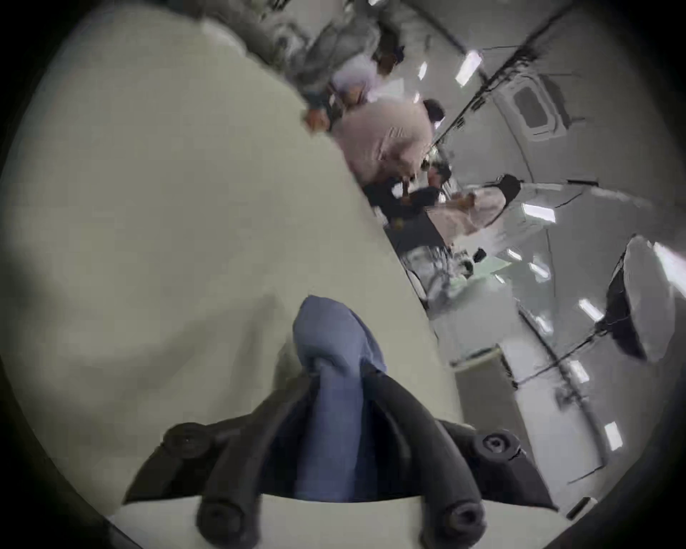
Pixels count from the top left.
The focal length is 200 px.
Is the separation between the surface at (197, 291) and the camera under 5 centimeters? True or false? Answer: false
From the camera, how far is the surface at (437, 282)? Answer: about 302.2 centimeters
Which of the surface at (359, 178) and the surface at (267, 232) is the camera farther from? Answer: the surface at (359, 178)
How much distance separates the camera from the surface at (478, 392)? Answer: about 95.9 centimeters
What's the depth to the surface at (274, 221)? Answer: about 22.7 centimeters
